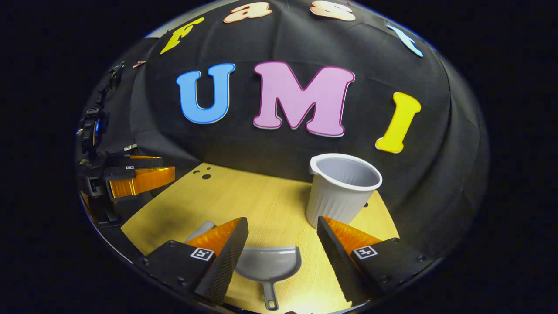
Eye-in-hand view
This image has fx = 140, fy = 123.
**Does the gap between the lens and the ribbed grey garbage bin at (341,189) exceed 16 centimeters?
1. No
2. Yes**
2

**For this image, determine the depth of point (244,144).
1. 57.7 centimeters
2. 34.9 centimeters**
1

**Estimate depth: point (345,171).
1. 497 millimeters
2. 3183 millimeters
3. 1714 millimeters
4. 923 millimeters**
1

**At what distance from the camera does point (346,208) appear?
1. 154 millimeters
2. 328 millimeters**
2

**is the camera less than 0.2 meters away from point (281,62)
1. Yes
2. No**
2

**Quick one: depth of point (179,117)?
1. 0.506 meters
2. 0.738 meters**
1

